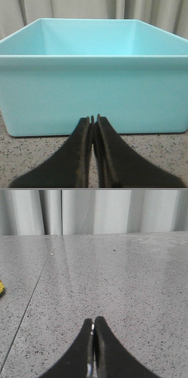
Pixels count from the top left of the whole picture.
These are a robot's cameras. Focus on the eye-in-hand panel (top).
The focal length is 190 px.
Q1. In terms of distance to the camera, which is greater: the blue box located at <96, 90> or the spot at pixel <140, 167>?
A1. The blue box located at <96, 90>

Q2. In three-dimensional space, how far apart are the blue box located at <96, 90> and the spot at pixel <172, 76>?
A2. 3.1 inches

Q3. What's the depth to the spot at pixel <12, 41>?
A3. 10.3 inches

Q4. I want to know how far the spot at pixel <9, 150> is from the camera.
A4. 8.3 inches

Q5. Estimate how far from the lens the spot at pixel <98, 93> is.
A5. 8.0 inches

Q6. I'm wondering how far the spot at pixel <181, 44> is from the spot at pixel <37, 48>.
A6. 10.8 inches

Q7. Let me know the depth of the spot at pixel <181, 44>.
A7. 10.3 inches

